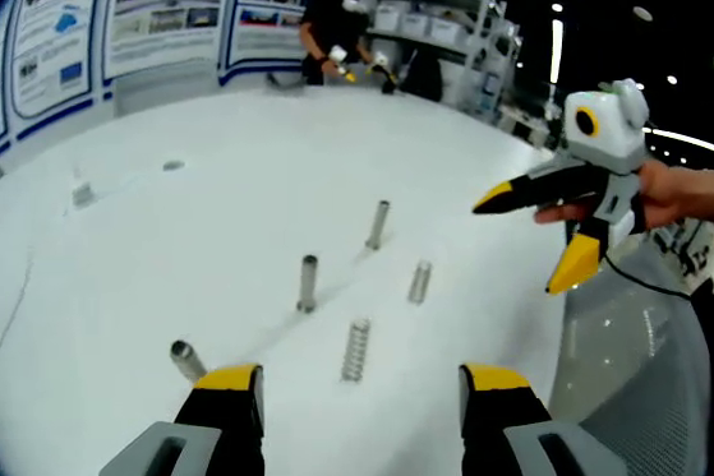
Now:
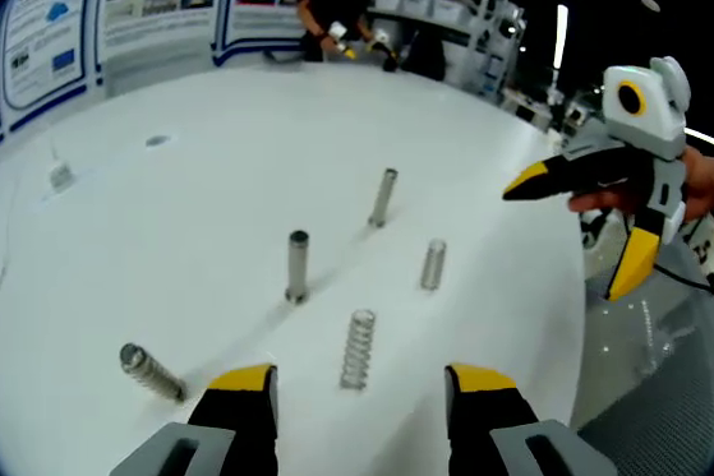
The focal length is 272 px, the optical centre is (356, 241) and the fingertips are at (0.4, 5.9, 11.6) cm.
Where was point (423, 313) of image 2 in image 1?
[411, 321]
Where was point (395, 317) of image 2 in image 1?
[388, 324]
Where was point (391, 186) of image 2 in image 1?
[385, 215]
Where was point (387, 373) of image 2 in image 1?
[382, 370]
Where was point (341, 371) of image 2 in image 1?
[342, 368]
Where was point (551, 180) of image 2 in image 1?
[515, 196]
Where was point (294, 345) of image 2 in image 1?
[304, 347]
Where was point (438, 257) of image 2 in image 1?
[425, 275]
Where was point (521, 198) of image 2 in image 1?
[489, 212]
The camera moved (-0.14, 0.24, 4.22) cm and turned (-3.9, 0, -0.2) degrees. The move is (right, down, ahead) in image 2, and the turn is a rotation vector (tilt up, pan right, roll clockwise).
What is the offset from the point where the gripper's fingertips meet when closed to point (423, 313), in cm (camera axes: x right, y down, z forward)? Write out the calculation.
Same point in image 1: (411, 321)
Lens distortion: small
Corrected for the turn = (411, 321) rotated by (3.9, 0, 0.2) degrees = (410, 301)
Shift in x = 410 - 423 = -13 px
Pixels from centre = 410 - 356 = 54 px
Depth = (focal length · move right - pixels from centre · move ahead) / shift = (272 · (-0.14) - 54 · 4.22) / (-13) = (-38.08 - 227.88) / (-13) = -265.96 / (-13) = 20.5 cm
Right of the camera ≈ 5.3 cm
Down from the camera ≈ 5.7 cm
Offset = (right, down, depth) - fingertips = (5.3, 5.7, 20.5) - (0.4, 5.9, 11.6) = (4.9, -0.2, 8.9) cm
Between the fingers? no
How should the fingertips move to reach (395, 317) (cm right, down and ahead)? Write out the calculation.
Same point in image 1: (388, 324)
Lens distortion: too large to triangulate
Estimated depth ≈ 18.9 cm
Right of the camera ≈ 2.8 cm
Down from the camera ≈ 5.5 cm
Offset = (right, down, depth) - fingertips = (2.8, 5.5, 18.9) - (0.4, 5.9, 11.6) = (2.4, -0.4, 7.3) cm
Between the fingers? no
